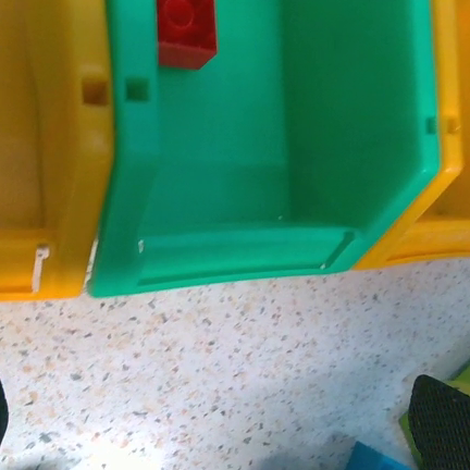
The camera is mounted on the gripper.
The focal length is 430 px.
Operator: Verify: TCP axis passes within 50 mm of the red brick at (185, 23). Answer yes or no.
Robot: no
Operator: Verify: TCP axis passes within 20 mm of the green bin at (223, 257). Answer yes or no.
Robot: yes
Operator: After going 300 mm forward, am I still short of the red brick at (185, 23)? Answer yes or no.
Robot: no
Operator: Teleop check — nudging the hand 100 mm forward, would it still be short of the green bin at (223, 257)? Answer yes or no.
Robot: no
